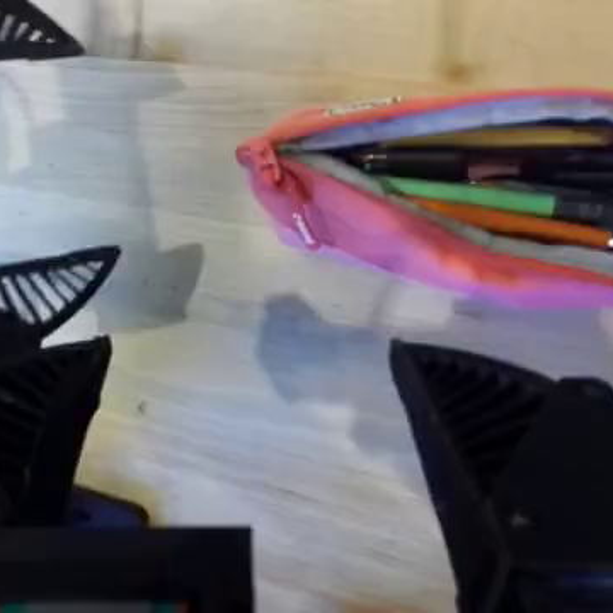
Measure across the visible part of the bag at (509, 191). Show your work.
Actual size ≈ 8.3 cm
Edge pixels: (509, 92), (509, 302)
Size in pixels = 302 - 92 = 210 px
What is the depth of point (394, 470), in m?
0.363
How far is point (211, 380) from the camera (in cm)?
39.7
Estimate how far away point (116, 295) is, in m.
0.415
